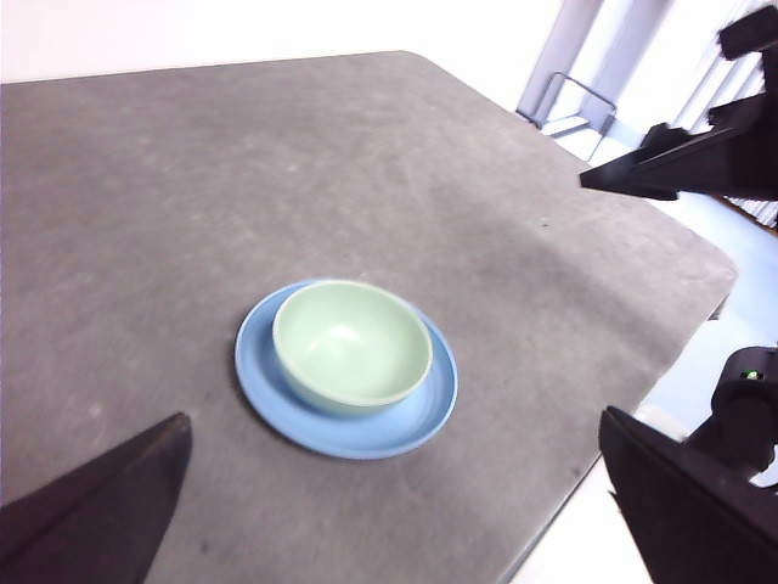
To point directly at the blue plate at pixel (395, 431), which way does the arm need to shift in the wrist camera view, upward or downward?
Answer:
It's down.
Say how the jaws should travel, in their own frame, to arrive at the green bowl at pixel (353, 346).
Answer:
Using the gripper's own axes, the move from the fingertips to the green bowl at pixel (353, 346) is 44 mm left, 159 mm down and 365 mm forward.
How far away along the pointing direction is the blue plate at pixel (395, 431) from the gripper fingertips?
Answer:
The blue plate at pixel (395, 431) is 294 mm ahead.
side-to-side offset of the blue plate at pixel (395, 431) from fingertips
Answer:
Something like 3 mm left.
